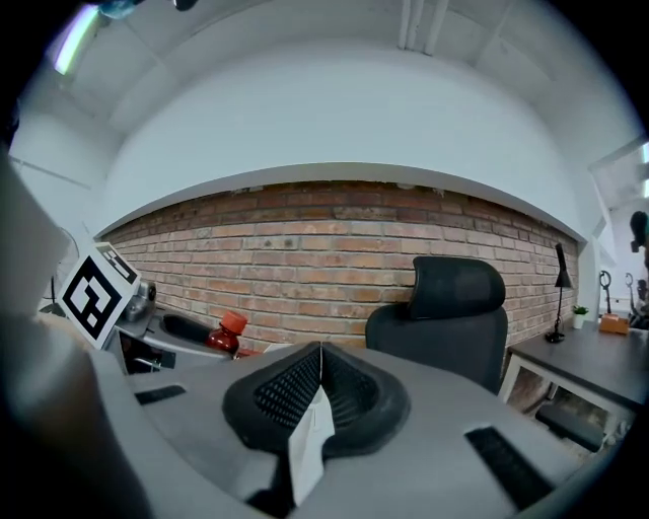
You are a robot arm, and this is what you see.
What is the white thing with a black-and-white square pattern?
A cube with printed markers

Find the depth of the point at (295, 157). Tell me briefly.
Close to 42.4 cm.

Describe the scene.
A wide fisheye view shows a grey work surface in front of a brick wall with white wall above it. A black gripper is in the foreground, with an office chair behind the surface and a dark desk holding a lamp and a small plant on the right. On the left are a patterned marker cube and a red bottle.

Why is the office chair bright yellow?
The office chair isn't yellow; it's black.

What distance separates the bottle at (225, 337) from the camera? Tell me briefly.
The bottle at (225, 337) sits about 15.7 cm away.

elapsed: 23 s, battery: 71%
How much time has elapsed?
23 s

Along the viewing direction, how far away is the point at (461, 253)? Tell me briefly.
That's 47.5 cm.

